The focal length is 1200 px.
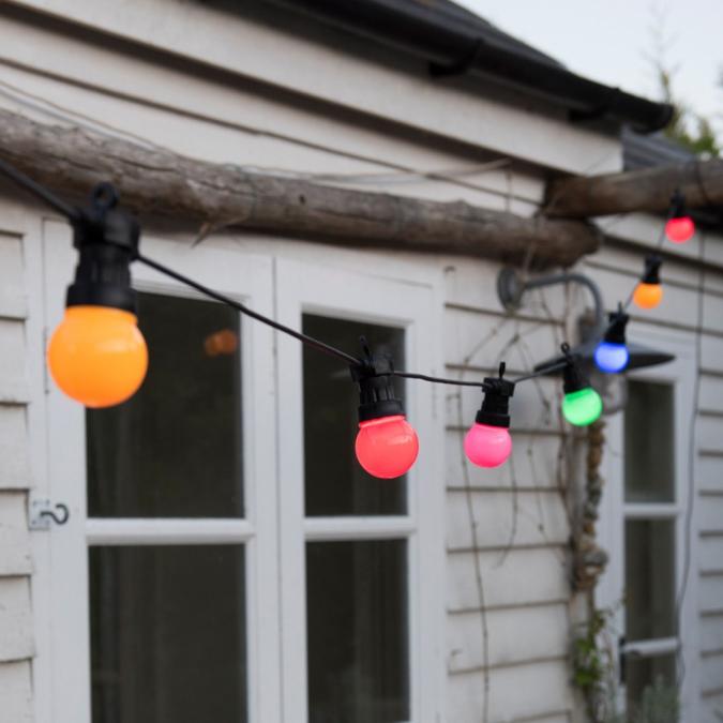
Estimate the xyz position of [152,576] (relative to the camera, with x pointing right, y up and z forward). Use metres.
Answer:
(-0.56, -0.58, 3.22)

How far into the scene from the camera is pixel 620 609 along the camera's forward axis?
502 cm

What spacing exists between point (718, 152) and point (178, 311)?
213 inches

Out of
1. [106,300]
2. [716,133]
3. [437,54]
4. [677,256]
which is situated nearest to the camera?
[106,300]

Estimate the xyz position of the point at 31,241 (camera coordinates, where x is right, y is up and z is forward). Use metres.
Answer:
(-0.82, 0.30, 3.00)

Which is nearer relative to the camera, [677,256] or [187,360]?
[187,360]

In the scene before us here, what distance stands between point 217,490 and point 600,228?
2051 mm

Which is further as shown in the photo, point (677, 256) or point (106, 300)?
point (677, 256)

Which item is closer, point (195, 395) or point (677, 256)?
point (195, 395)

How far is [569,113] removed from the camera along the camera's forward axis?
4.50 meters

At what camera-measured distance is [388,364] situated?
7.06 feet

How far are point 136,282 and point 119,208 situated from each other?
0.22 meters

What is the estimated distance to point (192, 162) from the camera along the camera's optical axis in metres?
3.27

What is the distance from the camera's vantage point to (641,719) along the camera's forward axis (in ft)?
15.8

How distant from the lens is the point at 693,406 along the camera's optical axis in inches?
223

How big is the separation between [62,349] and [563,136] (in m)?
3.29

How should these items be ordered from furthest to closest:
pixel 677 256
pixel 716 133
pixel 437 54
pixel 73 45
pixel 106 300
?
pixel 716 133
pixel 677 256
pixel 437 54
pixel 73 45
pixel 106 300

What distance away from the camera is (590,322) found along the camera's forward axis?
15.5ft

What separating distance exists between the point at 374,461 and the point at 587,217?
2753mm

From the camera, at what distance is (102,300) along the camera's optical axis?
1.55 meters

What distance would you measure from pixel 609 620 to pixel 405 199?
2112 mm

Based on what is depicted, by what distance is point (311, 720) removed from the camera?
3592mm

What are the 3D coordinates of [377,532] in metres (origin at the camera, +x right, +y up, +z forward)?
(0.05, -0.55, 3.83)
